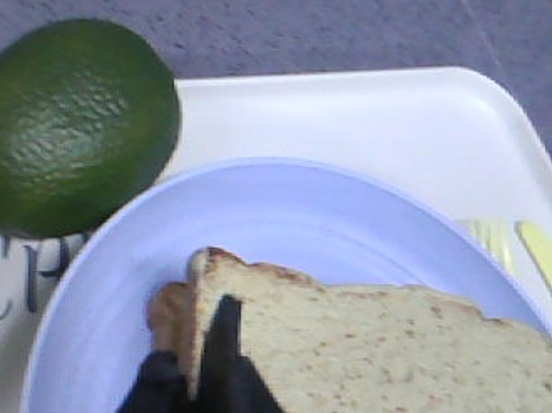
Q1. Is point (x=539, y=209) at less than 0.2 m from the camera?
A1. Nope.

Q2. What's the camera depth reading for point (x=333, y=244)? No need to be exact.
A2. Roughly 0.35 m.

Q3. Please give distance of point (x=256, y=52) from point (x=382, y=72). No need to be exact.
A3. Roughly 0.06 m.

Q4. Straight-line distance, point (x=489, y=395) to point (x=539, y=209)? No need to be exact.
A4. Roughly 0.18 m.

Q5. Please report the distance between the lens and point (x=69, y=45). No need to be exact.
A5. Roughly 0.26 m.

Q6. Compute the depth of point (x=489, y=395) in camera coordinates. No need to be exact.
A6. Roughly 0.27 m.

